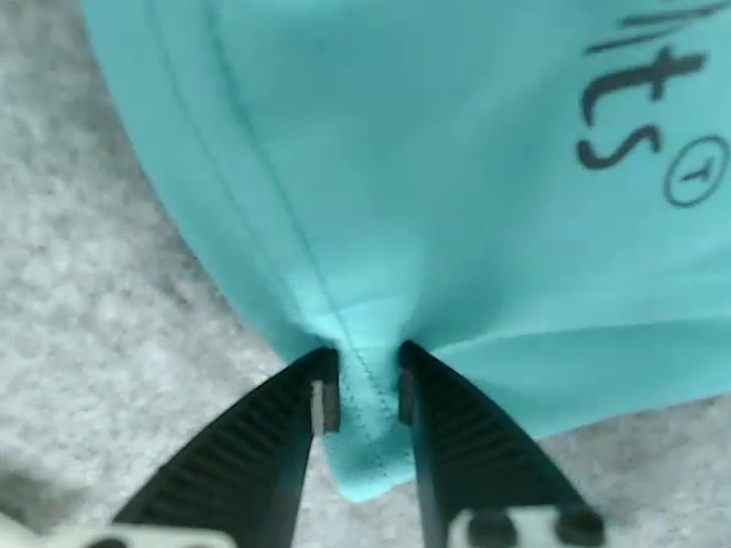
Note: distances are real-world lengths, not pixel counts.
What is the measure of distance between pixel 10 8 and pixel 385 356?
3.47 inches

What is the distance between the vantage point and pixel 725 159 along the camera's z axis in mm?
104

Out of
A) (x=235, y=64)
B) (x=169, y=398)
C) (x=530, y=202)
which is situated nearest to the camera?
(x=235, y=64)

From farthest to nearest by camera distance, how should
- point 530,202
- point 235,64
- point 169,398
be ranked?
point 169,398 > point 530,202 > point 235,64

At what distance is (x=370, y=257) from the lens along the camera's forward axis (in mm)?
104

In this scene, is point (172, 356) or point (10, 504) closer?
point (172, 356)

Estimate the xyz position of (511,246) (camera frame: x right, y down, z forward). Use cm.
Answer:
(2.9, -0.5, 10.6)

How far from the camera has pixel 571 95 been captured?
91 mm

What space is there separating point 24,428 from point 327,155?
0.322 ft

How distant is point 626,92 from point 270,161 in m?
0.06

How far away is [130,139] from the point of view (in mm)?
85

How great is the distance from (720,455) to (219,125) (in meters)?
0.20

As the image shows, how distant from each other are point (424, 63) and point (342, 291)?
4.5 cm

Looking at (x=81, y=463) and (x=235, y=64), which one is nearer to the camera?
(x=235, y=64)

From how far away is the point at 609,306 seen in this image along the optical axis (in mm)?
117

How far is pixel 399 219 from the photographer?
0.328 ft

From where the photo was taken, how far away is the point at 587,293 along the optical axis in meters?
0.11

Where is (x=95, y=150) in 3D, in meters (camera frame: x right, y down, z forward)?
(-0.043, -0.020, 0.086)

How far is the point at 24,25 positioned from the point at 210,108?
26mm

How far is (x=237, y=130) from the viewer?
86mm

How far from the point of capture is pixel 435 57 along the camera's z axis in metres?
0.08

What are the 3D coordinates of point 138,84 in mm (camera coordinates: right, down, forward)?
(-34, -28, 80)
